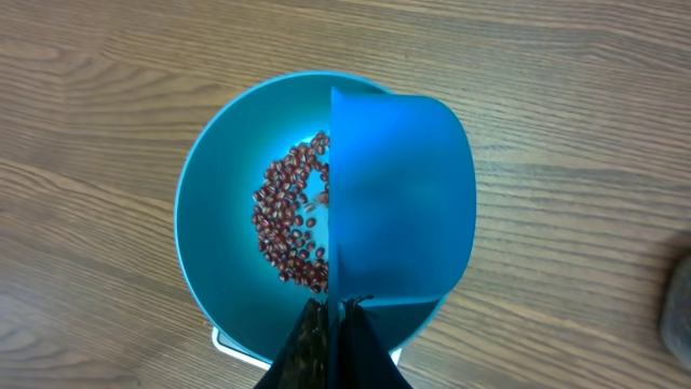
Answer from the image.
Operator: How far is pixel <238, 147> from me, looking through this camera in cm? Leave out the unit.
Robot: 23
Operator: In this image, is pixel <195, 102> over 43 cm away from the camera? Reply YES or NO.
Robot: NO
Operator: What depth would a depth sensor at the camera report for pixel <295, 32> in cm? Leave out the unit.
Robot: 31
Operator: What's nearer the camera in this picture, pixel <342, 182> or pixel <257, 147>?
Robot: pixel <342, 182>
Operator: Depth to pixel <255, 53>, please. [cm] Leave out the unit.
Robot: 31
